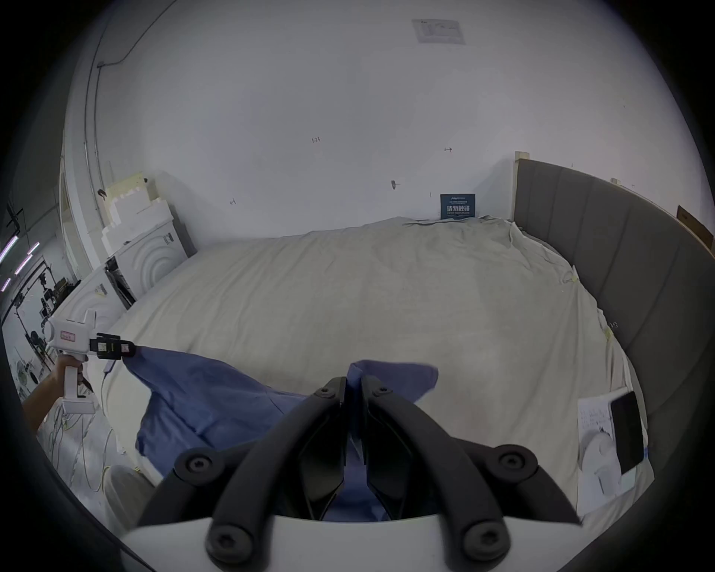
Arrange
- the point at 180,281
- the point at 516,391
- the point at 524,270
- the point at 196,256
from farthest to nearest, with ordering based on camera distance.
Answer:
the point at 196,256 > the point at 180,281 > the point at 524,270 > the point at 516,391

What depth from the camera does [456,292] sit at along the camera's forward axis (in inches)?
18.41

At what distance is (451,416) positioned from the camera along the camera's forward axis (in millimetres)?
257

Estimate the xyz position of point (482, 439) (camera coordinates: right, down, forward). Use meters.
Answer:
(0.177, 0.217, 0.215)

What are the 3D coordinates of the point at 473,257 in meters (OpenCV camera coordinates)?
(0.348, -0.088, 0.571)

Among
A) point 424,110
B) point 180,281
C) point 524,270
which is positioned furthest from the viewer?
point 180,281

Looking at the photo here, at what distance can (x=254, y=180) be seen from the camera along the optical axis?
1.026 m

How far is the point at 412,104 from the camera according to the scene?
0.687m

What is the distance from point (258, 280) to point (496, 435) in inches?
30.61

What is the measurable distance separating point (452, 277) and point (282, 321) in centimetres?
44.5

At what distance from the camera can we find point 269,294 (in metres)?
0.615

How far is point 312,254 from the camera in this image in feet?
2.639

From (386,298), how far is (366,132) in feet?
2.608

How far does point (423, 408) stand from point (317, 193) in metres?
1.048

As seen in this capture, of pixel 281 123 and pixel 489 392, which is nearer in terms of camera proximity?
pixel 489 392

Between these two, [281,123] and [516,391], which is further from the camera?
[281,123]

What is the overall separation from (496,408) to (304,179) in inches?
45.63

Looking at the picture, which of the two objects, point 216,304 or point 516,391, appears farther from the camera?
point 216,304

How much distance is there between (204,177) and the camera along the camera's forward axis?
41.08 inches

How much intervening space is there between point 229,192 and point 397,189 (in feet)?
3.334

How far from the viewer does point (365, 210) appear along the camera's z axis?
1035 millimetres

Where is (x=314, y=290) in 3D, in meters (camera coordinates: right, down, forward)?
(-0.121, 0.011, 0.589)

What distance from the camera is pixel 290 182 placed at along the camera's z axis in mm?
1006
